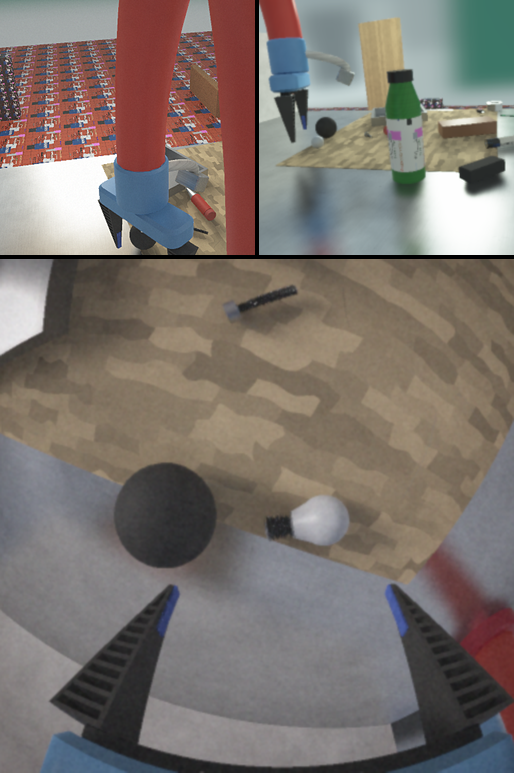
* **depth of the spot at (x=81, y=465):** 11.2 cm
* **d(the bolt at (x=234, y=310), the ball at (x=165, y=515)):** 7.7 cm
* **range to the spot at (x=503, y=347):** 6.4 cm
